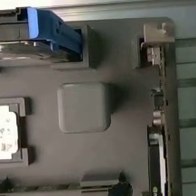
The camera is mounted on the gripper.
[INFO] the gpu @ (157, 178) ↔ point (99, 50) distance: 13.9 centimeters.
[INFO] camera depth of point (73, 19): 35.4 centimeters.
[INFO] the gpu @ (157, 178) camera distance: 26.8 centimeters.
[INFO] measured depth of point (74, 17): 35.4 centimeters.
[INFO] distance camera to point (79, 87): 20.7 centimeters.
